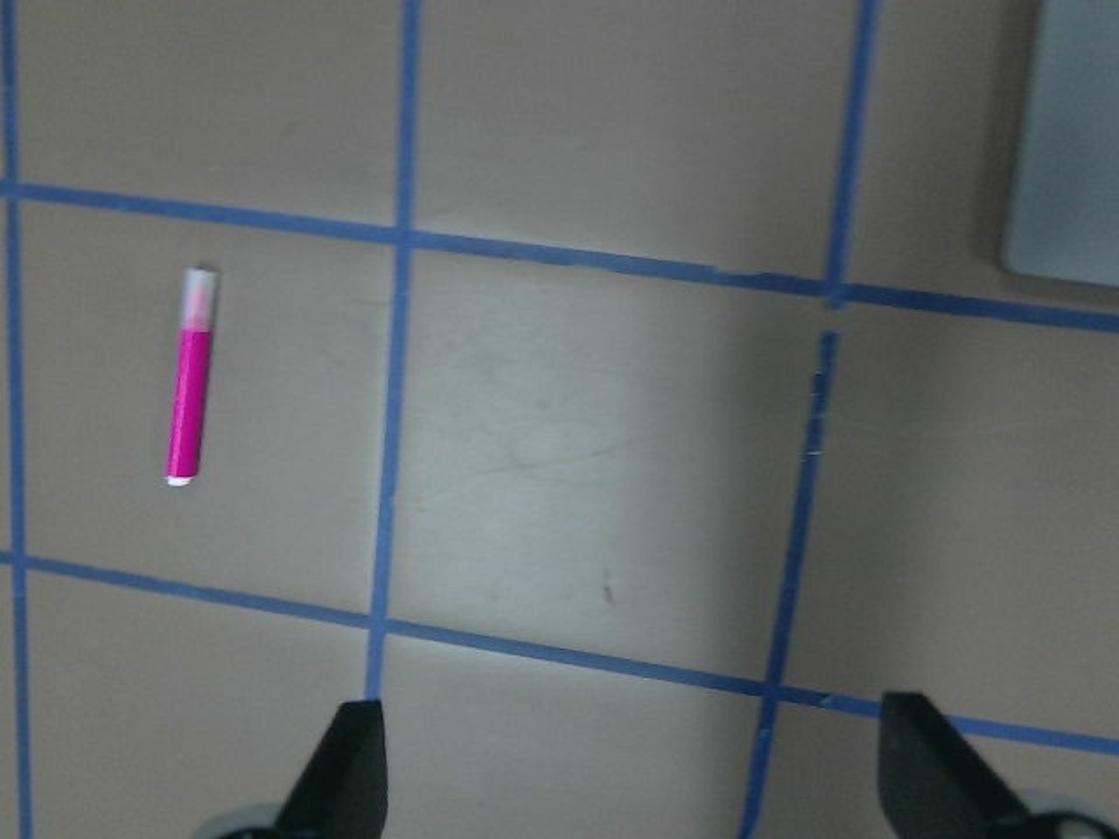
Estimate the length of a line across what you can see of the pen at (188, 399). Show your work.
Real size ≈ 13.1 cm
Edge pixels: (181, 484), (201, 270)
Size in the image = sqrt((201 - 181)^2 + (484 - 270)^2) = 215 px
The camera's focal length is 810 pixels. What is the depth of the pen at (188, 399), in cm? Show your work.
Depth = focal length * real size / size in the image = 810 * 13.1 / 215 = 49.4 cm
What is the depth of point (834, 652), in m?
0.478
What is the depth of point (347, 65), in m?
0.451
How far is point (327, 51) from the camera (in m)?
0.451
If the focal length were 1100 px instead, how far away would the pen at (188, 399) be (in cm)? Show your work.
Depth = focal length * real size / size in the image = 1100 * 13.1 / 215 = 67.0 cm
